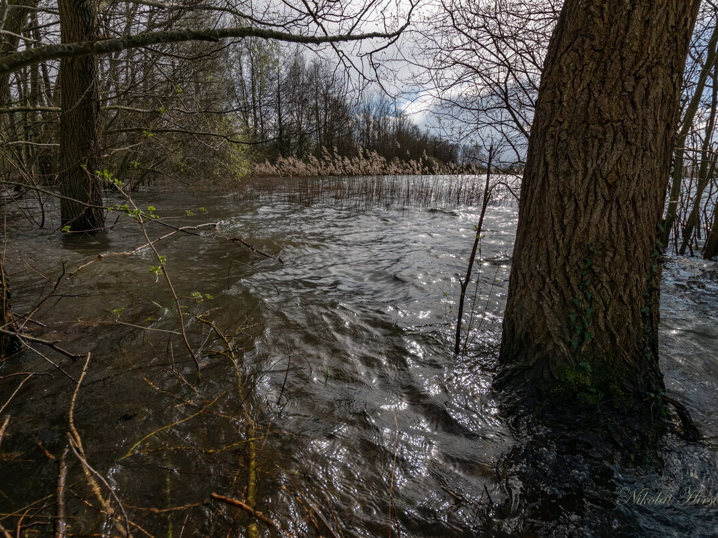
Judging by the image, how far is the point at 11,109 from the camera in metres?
4.27

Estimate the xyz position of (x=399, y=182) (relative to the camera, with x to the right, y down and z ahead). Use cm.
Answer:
(187, -400, 1675)

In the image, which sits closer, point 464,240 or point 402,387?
point 402,387

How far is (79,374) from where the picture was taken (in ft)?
7.53

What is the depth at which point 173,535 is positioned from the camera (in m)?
1.34

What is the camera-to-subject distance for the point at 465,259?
5.63 meters

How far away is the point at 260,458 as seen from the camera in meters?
1.72

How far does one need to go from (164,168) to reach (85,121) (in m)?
8.18

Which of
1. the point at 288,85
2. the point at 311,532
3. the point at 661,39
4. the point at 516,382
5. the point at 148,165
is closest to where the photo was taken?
the point at 311,532

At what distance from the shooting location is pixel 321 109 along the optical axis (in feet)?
23.5

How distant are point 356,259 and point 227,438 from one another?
3.94 metres

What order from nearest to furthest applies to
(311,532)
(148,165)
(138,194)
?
(311,532) < (148,165) < (138,194)

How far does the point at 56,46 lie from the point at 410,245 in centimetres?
528

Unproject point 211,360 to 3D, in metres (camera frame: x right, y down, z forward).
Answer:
(-1.05, 0.65, 2.56)

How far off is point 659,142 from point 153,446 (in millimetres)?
2923

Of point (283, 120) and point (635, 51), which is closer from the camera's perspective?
point (635, 51)

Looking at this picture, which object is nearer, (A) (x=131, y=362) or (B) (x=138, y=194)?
(A) (x=131, y=362)

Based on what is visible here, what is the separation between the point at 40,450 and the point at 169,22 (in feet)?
17.1

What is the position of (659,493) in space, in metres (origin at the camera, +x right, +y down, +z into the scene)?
(1.33, 1.00, 1.63)

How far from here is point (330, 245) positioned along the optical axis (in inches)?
250

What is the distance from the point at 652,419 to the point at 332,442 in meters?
1.69

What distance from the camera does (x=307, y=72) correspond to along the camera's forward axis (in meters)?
13.0

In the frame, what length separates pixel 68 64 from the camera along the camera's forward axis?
490 centimetres
